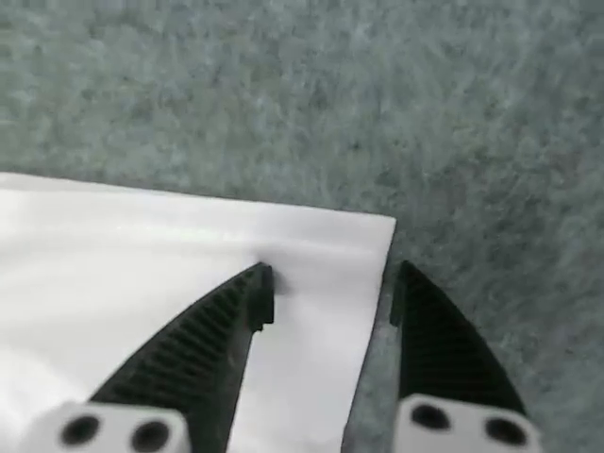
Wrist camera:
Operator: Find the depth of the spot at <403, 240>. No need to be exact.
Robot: The depth is 0.12 m.
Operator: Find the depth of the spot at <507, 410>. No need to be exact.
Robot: The depth is 0.08 m.
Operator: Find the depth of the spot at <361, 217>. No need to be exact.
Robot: The depth is 0.12 m.
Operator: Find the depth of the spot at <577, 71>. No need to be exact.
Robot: The depth is 0.10 m.
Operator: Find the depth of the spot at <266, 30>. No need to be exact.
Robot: The depth is 0.10 m.
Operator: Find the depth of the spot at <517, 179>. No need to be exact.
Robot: The depth is 0.11 m.
